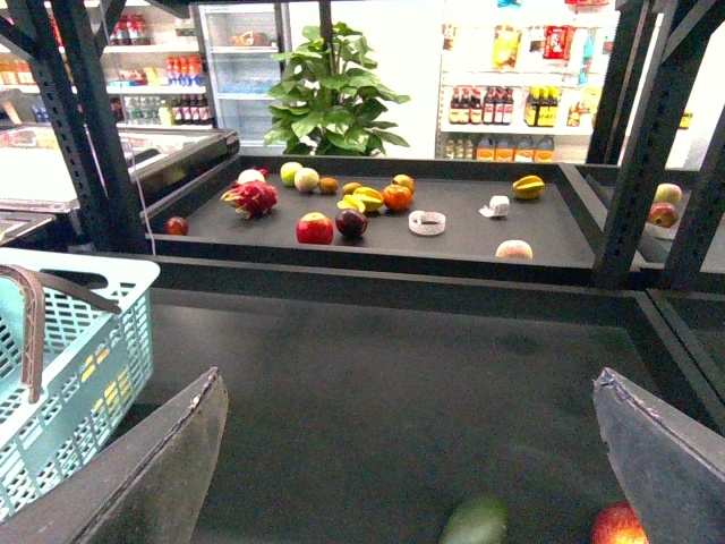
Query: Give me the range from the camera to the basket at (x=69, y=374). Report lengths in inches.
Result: 18.1 inches
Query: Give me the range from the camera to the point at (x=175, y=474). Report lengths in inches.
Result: 3.0 inches
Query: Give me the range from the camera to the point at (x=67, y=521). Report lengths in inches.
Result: 2.3 inches
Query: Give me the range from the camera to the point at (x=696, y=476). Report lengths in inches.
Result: 2.8 inches
